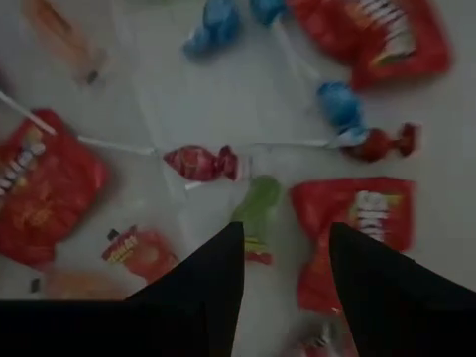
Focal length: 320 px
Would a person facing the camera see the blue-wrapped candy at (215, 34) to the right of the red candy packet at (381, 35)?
yes
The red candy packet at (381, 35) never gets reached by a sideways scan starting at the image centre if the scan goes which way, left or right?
left
